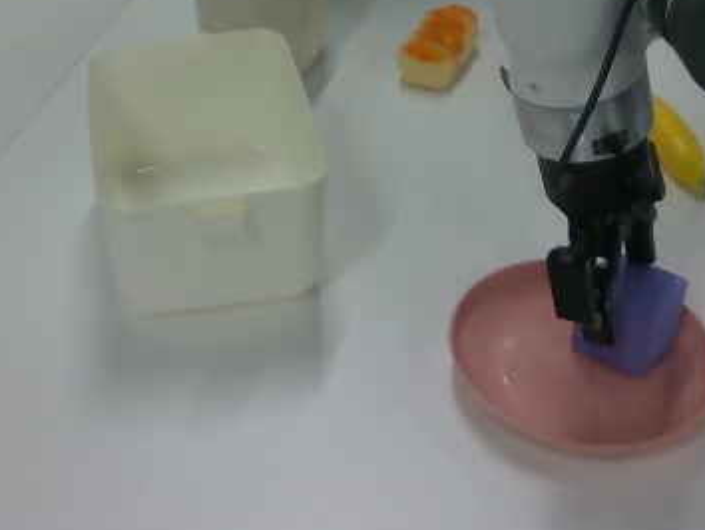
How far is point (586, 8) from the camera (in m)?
0.734
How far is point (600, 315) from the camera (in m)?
0.880
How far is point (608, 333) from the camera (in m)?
0.889
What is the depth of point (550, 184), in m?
0.845
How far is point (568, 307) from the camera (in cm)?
86.5
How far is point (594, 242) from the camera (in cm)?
84.7
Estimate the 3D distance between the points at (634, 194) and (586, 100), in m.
0.097
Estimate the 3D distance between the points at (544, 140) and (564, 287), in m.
0.114
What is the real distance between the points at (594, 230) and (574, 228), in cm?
1.4
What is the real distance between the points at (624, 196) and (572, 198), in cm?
3.4
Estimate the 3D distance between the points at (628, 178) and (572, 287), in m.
0.087
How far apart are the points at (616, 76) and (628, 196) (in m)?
0.102
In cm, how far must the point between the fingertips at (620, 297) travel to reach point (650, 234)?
5.4
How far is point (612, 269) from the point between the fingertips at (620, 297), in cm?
7.9
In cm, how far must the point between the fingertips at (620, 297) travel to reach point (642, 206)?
8.2
